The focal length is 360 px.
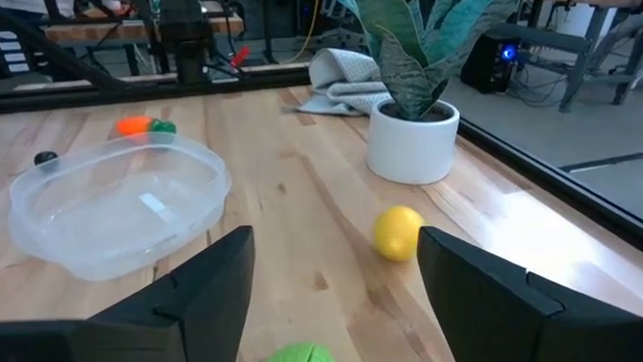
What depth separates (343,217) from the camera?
363 mm

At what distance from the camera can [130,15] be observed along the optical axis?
5.289ft

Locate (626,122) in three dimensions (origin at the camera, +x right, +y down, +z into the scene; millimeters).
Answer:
(2163, -416, 2606)

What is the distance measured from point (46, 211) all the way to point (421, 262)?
361 mm

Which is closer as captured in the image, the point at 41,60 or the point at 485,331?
the point at 485,331

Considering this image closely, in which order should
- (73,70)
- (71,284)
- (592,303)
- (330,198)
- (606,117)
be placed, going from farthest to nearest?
(606,117)
(73,70)
(330,198)
(71,284)
(592,303)

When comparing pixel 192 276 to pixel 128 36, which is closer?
pixel 192 276

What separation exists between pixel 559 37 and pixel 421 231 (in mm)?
3523

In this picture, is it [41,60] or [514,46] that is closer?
[41,60]

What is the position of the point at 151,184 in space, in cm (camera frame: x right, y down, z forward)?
(-19.0, 0.4, 40.0)

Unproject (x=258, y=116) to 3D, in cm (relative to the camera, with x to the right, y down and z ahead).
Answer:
(-10.3, -10.6, 59.4)

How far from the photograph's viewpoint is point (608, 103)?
2.945m

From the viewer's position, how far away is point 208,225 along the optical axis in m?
0.320

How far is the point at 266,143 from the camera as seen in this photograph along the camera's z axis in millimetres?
506

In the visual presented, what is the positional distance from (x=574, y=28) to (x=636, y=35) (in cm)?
41.6

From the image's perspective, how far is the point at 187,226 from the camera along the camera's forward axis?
0.953 feet

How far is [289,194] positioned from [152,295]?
0.331m

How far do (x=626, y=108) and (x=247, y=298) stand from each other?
368.4 cm

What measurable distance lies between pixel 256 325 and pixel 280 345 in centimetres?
2.4

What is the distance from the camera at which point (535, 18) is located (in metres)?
3.289

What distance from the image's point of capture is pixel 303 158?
1.544 feet

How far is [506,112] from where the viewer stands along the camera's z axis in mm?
2778

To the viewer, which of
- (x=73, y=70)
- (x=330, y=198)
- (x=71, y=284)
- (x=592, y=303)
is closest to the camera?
(x=592, y=303)
